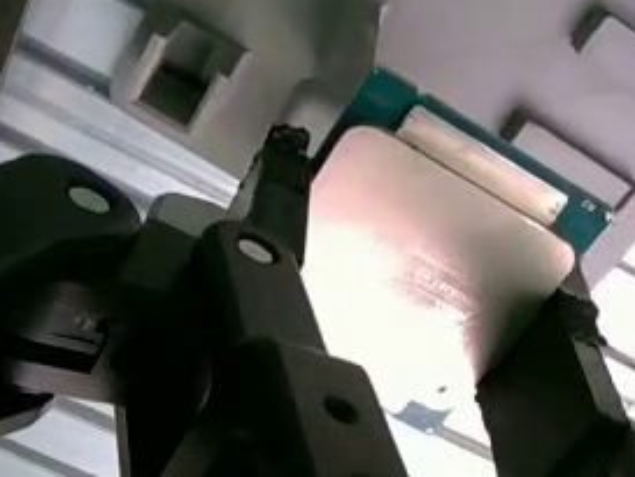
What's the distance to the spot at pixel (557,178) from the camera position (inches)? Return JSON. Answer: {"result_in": 5.6}
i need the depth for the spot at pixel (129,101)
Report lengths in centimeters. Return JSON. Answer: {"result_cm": 33.6}
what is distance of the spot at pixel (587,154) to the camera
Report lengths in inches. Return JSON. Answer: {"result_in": 14.5}
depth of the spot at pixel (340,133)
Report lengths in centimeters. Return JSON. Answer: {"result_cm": 13.9}
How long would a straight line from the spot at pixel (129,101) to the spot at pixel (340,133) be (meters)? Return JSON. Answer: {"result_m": 0.213}
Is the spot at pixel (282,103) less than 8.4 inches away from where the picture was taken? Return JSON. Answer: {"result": false}
